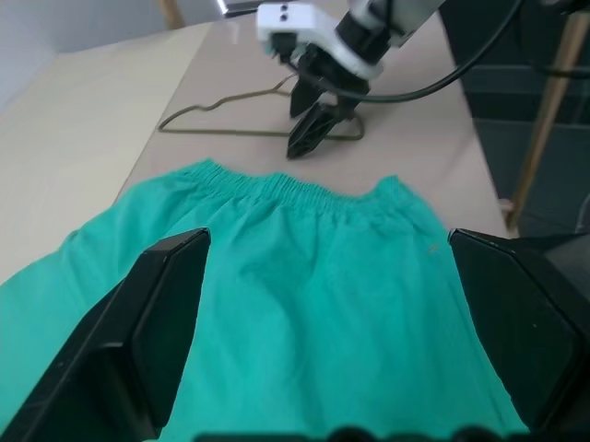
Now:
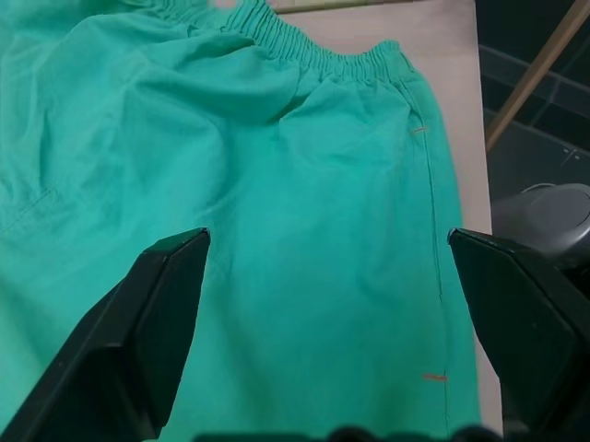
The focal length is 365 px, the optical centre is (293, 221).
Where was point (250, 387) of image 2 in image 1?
out of view
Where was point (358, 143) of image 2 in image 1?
[398, 282]
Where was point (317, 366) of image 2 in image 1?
out of view
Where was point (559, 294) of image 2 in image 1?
on the gripper
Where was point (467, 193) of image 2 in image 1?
hidden
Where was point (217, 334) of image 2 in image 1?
out of view
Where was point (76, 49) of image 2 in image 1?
hidden
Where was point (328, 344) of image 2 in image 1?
out of view
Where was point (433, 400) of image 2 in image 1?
out of view
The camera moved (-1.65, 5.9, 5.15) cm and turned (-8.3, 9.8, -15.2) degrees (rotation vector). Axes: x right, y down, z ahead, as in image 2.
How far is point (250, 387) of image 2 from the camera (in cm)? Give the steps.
Match in image 1: out of view, so can't triangulate
Depth ≈ 13.7 cm
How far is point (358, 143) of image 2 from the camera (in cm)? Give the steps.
Match in image 1: (398, 282)
Lens distortion: small
Corrected for the turn = (398, 282) rotated by (8.3, -9.8, 15.2) degrees = (321, 244)
Shift in y = 244 − 143 = 101 px
Pixels from centre = 244 − 221 = 23 px
Depth = (focal length × move down − pixels from centre × move ahead) / shift = (365 × 5.9 − 23 × 5.15) / 101 = (2153.5 − 118.45) / 101 = 2035.05 / 101 = 20.1 cm
